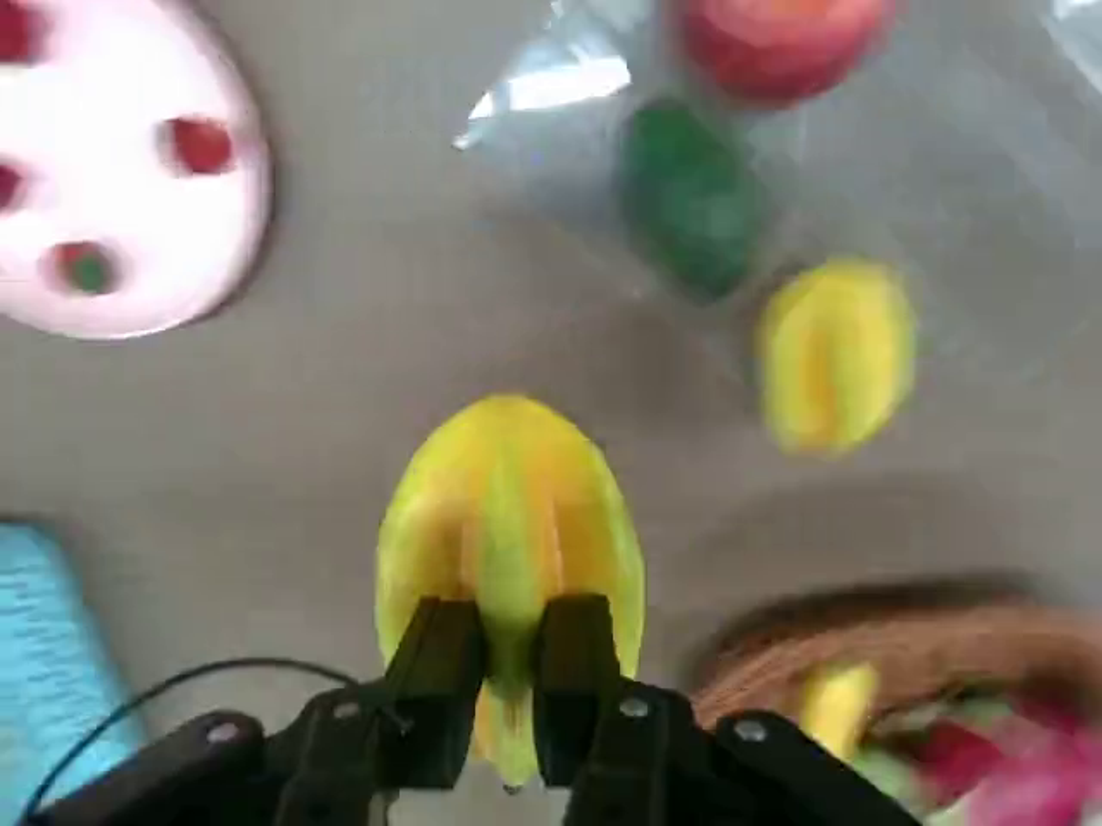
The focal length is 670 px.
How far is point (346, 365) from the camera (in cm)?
42.2
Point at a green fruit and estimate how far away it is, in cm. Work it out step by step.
Pixel: (691, 198)
Edges: (623, 132), (750, 259)
Apparent size = sqrt((750 - 623)**2 + (259 - 132)**2) = 180 px
True size ~ 8.4 cm
Distance = focal length * true size / apparent size = 670 * 8.4 / 180 = 31.3 cm
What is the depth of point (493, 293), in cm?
40.2
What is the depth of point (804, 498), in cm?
45.9
